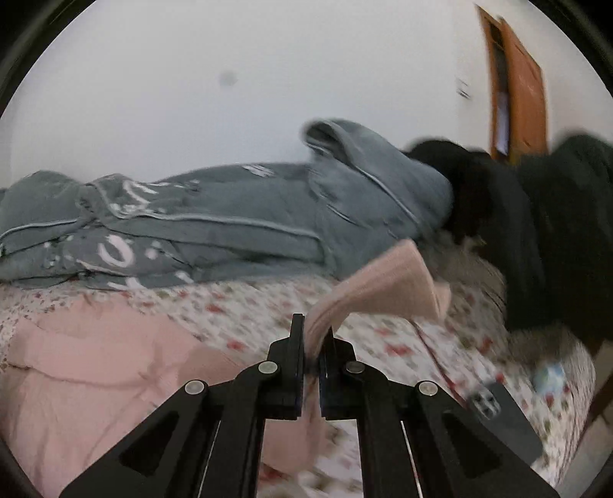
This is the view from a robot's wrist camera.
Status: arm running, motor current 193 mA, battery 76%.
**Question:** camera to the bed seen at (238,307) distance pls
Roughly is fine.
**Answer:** 390mm

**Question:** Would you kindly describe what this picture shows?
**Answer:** A black two-fingered gripper is in front of a piece of pink cloth, with a flower-patterned sheet, a bundled grey-blue blanket, a phone and some dark fabric beyond it.

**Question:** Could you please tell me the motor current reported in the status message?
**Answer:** 193 mA

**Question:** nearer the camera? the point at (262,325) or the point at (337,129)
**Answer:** the point at (262,325)

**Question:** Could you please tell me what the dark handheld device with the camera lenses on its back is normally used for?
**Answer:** It is normally used for making calls, sending messages and taking photos.

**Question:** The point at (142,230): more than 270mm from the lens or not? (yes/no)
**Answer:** yes

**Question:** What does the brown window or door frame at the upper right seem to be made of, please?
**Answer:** It looks like wood.

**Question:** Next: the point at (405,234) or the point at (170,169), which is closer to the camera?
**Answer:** the point at (405,234)

